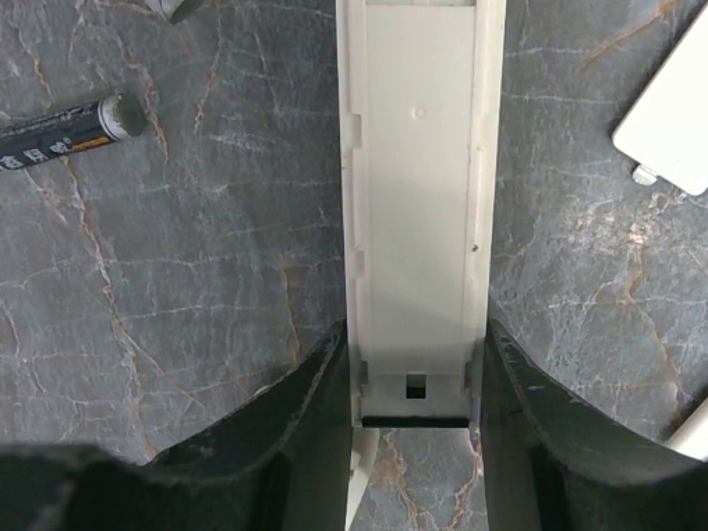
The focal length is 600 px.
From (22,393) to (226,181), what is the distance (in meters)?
0.10

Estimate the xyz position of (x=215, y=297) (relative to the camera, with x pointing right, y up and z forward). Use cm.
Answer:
(-3.5, -0.8, 16.0)

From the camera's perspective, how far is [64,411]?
186 millimetres

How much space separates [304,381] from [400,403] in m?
0.04

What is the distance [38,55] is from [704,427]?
180 mm

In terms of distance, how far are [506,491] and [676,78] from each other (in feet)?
0.28

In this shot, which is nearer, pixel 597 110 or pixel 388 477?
pixel 597 110

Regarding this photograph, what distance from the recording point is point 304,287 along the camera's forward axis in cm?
15.3

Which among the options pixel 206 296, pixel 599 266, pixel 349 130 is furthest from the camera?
pixel 206 296

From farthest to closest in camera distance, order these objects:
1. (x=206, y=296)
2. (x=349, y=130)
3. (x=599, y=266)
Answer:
(x=206, y=296) > (x=599, y=266) > (x=349, y=130)

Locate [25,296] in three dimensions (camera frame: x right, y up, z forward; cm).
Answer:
(-8.7, -0.8, 17.1)

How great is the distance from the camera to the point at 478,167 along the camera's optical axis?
0.11 m

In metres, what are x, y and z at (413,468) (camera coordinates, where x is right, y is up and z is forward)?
(0.017, -0.058, 0.171)

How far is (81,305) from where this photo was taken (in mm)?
169

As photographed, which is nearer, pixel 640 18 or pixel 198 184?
pixel 640 18

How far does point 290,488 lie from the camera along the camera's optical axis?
0.07 metres

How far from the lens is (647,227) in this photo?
0.13m

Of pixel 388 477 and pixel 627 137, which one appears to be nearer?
pixel 627 137

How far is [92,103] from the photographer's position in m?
0.14

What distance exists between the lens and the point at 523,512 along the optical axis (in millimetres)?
82

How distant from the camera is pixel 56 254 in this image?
0.536ft

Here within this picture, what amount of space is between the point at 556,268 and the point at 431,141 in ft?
0.17

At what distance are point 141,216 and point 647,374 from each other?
0.13m
